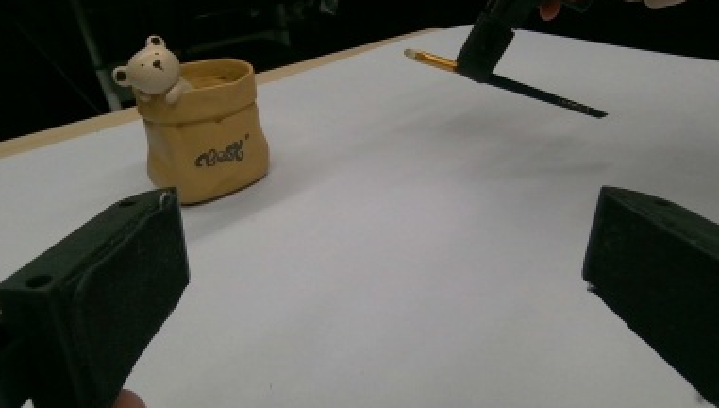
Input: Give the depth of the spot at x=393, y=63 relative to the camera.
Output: 52.0 centimetres.
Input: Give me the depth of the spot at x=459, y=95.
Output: 42.6 centimetres.
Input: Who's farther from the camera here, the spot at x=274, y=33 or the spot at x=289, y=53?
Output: The spot at x=274, y=33.
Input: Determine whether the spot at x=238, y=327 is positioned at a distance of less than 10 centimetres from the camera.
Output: No.
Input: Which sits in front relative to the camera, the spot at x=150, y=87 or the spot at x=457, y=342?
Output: The spot at x=457, y=342.
